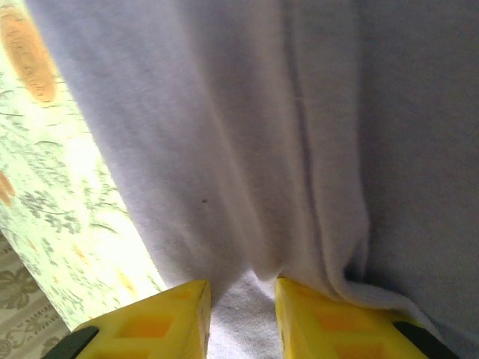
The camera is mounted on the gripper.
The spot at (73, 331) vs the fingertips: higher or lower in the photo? lower
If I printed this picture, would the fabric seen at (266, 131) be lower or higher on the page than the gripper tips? higher
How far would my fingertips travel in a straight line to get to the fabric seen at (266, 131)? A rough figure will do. 2in
